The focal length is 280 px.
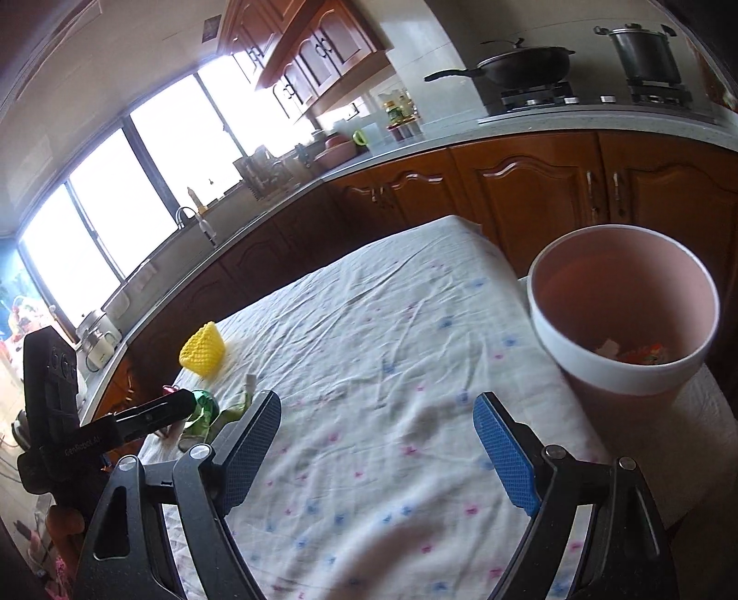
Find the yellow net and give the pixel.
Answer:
[203, 353]

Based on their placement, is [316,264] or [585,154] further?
[316,264]

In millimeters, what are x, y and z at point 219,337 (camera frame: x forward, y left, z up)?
(483, 296, -39)

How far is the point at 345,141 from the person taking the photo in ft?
5.642

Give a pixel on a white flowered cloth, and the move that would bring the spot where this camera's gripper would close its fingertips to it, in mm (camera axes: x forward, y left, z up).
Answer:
[392,346], offset (154, -17, 6)

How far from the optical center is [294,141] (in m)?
1.783

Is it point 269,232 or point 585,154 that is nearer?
point 585,154

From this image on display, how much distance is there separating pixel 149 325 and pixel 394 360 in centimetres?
144.1

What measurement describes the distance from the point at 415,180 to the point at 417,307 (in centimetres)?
77.2

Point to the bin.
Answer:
[623,319]

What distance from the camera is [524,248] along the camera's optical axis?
76.6cm

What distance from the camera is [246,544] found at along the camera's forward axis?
0.165 m

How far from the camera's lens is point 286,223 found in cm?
138.6

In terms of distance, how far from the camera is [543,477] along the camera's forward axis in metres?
0.062

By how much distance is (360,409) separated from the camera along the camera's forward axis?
0.239 m

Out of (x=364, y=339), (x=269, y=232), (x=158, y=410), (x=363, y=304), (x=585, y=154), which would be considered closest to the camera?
(x=158, y=410)

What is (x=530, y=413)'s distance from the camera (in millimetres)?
162

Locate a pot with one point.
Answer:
[646, 46]

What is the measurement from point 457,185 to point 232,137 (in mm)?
1770

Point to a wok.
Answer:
[521,63]

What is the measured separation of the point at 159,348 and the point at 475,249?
150.7 cm

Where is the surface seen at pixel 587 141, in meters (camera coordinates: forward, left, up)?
(0.386, -0.452, 0.373)
